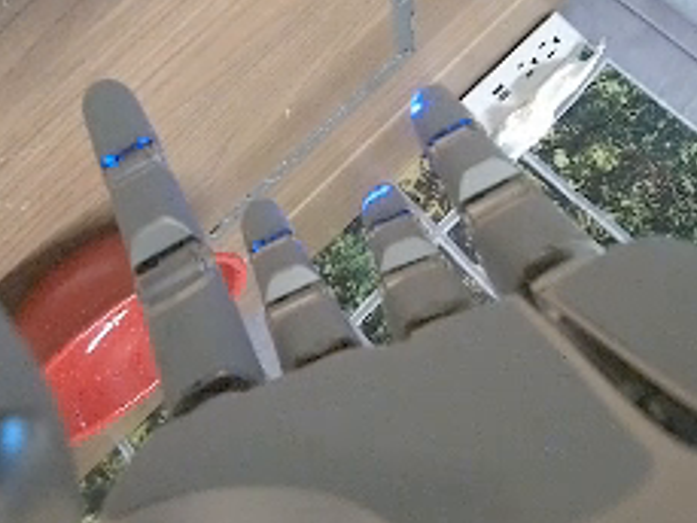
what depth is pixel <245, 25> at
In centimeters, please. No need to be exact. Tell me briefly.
Pixel <245, 25> appears at a camera distance of 32cm.
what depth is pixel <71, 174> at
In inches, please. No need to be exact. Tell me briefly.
From the lens, pixel <71, 174> is about 12in away.
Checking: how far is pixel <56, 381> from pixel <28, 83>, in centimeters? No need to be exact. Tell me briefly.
The Euclidean distance from pixel <56, 381> to pixel <28, 83> measures 23cm.
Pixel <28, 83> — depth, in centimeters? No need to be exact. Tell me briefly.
The range from the camera to pixel <28, 83> is 24cm.
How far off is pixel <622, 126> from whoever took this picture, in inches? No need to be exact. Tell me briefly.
The z-distance from the camera to pixel <622, 126> is 29in.
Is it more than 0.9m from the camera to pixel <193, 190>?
nope
